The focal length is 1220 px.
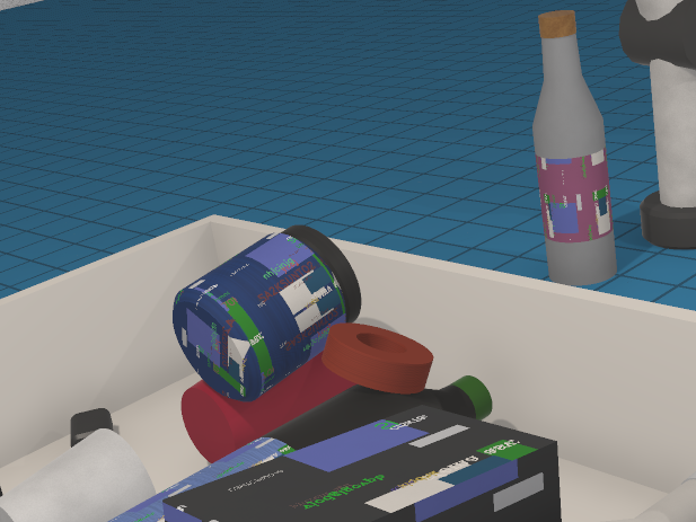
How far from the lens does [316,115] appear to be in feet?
6.090

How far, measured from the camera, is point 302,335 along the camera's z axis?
764 mm

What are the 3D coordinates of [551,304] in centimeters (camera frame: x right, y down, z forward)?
(12.4, 2.7, 74.3)

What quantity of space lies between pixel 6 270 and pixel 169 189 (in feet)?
0.919

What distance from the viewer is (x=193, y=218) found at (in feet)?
4.735

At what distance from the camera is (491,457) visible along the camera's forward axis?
57.7 centimetres

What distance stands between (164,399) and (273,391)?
0.187m

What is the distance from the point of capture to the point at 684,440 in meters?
0.701

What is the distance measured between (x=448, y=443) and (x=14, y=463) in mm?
428

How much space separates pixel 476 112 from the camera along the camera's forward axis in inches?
67.45

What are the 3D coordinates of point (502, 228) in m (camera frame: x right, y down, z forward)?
(0.156, -0.033, 1.232)

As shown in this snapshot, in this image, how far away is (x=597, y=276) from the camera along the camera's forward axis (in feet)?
3.459

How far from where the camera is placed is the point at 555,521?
0.595 m

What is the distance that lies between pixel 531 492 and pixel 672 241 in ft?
1.861

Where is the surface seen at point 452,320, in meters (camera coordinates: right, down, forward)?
(0.070, 0.040, 0.816)

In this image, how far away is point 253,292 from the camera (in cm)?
75.1
